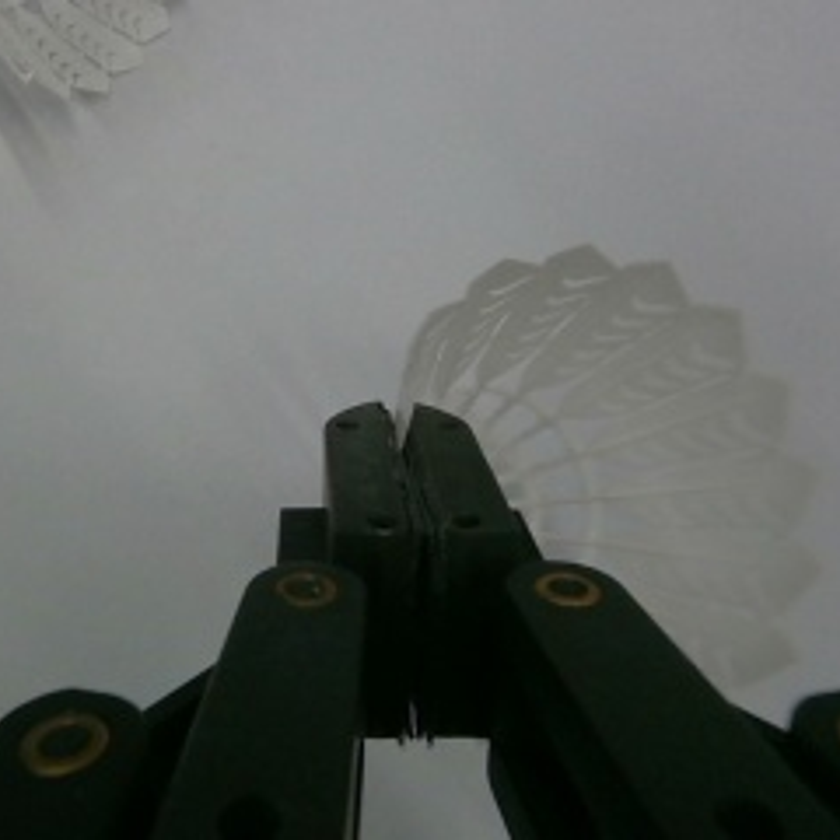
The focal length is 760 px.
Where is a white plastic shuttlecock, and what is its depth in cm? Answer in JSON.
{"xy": [589, 376], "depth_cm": 17.5}
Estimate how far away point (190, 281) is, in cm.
17.8
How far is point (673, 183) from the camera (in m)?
0.187
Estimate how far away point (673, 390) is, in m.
0.175
